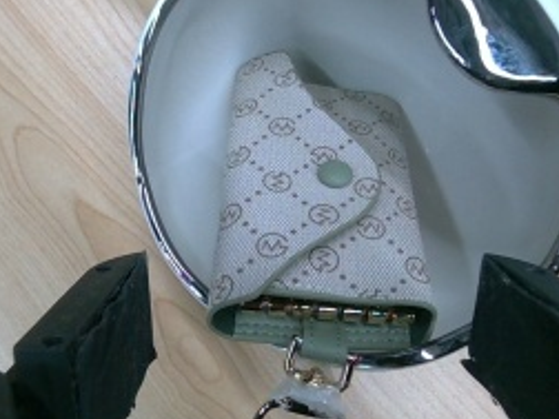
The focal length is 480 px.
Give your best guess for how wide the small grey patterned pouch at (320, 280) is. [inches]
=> 2.3 in
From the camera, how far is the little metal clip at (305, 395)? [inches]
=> 5.2 in
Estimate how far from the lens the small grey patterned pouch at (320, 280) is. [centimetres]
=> 13.1 cm
